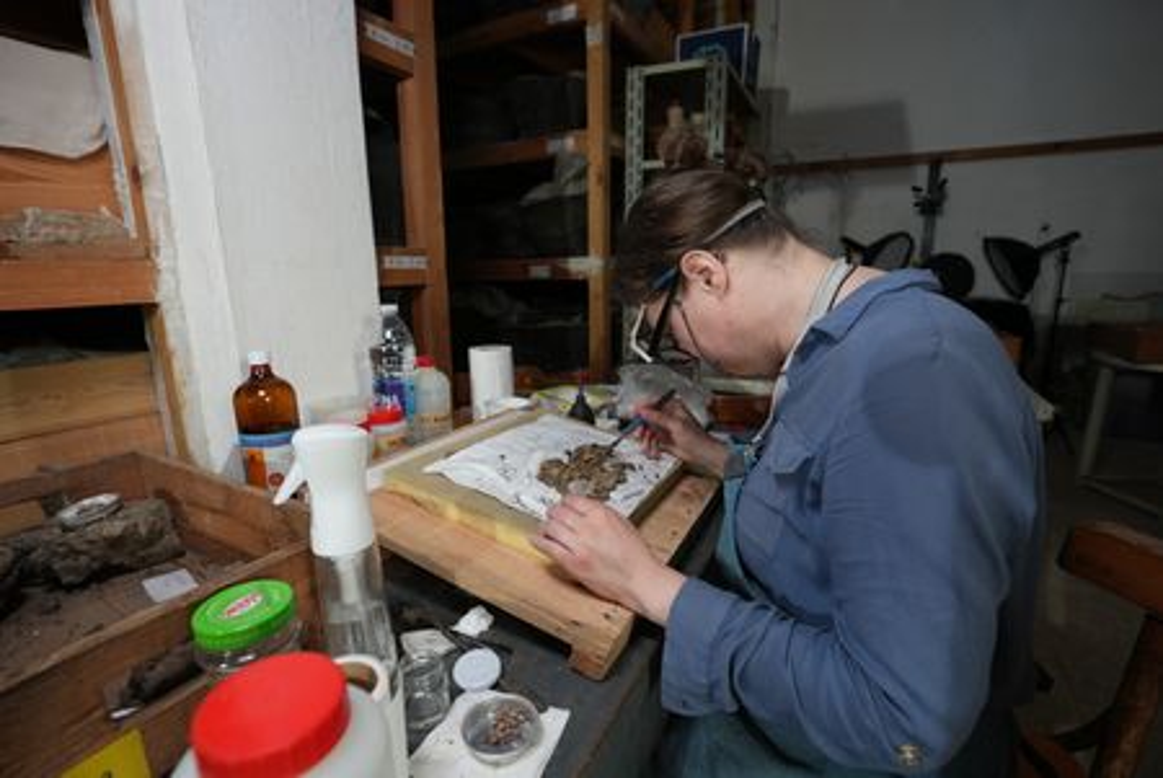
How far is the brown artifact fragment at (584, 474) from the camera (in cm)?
86.1
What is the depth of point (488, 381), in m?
1.29
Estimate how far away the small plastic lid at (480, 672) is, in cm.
59.2
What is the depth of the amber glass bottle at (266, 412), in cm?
88.2
